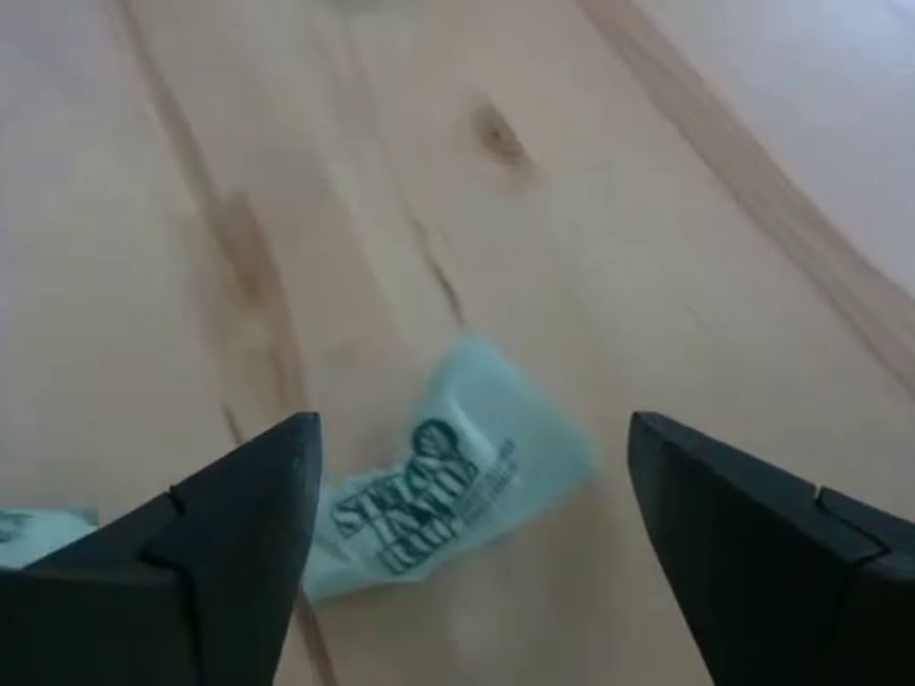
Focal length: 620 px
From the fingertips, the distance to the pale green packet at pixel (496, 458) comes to 3 millimetres.
